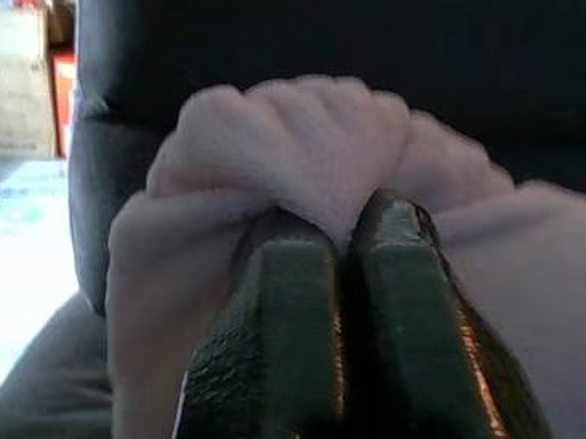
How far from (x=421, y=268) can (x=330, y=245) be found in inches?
0.42

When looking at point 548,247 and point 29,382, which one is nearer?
point 548,247

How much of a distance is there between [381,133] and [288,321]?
0.06 meters

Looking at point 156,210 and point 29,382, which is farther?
point 29,382

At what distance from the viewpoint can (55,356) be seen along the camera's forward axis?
1.858ft

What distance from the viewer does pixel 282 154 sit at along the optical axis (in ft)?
0.34

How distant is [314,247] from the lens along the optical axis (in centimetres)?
7.4

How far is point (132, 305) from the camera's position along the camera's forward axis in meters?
0.12

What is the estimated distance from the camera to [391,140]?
11.6 cm

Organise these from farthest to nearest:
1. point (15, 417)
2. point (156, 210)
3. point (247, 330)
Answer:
point (15, 417) → point (156, 210) → point (247, 330)

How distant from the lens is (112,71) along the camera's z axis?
1.862 ft

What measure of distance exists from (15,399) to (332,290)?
516mm

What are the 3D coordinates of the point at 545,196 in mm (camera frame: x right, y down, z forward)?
(49, -5, 127)

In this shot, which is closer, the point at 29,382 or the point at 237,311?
the point at 237,311

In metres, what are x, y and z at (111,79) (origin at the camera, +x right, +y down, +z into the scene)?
(-0.161, -0.125, 0.571)

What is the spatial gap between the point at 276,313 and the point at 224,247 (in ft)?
0.15

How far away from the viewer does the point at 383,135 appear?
4.55 inches

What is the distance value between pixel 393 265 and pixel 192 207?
0.155 ft

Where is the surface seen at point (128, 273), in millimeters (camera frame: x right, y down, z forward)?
(-30, 10, 120)

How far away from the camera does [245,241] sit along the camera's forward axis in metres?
0.10

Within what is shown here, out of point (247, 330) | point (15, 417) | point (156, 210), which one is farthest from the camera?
point (15, 417)

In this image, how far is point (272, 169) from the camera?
10.1 cm
